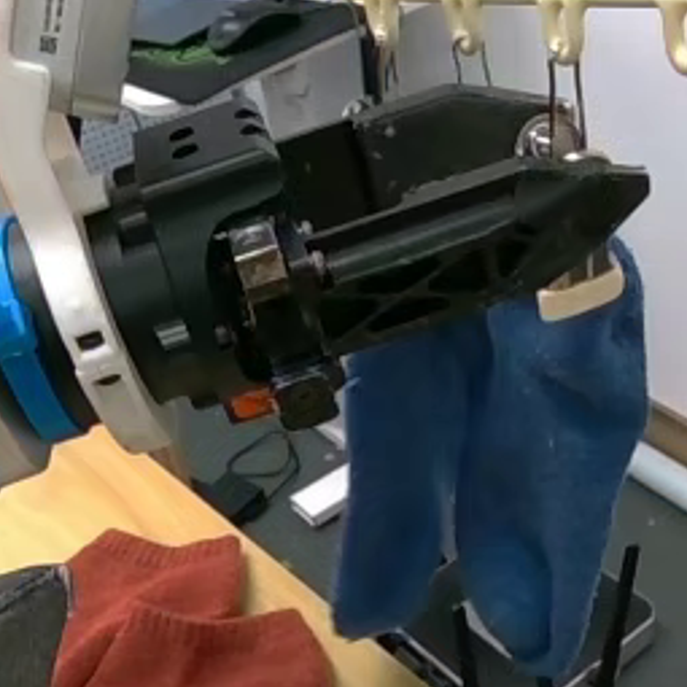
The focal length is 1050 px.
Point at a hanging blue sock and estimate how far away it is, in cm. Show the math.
Position in the image: (502, 459)
Edge pixels: (468, 433), (623, 468)
Apparent size = √((623 - 468)² + (468 - 433)²) = 159 px
True size ≈ 4.8 cm
Distance = focal length · true size / apparent size = 1050 · 4.8 / 159 = 31.7 cm
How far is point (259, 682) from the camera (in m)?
0.42
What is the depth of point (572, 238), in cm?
21.8
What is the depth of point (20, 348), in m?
0.21
